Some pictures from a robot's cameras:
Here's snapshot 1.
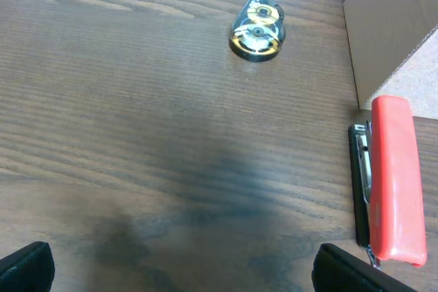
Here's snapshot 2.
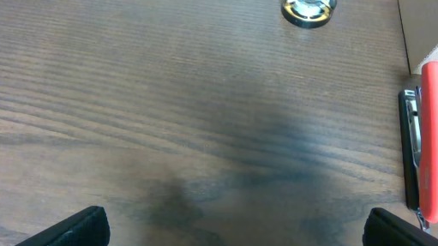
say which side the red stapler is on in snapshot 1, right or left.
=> Right
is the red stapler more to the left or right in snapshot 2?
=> Right
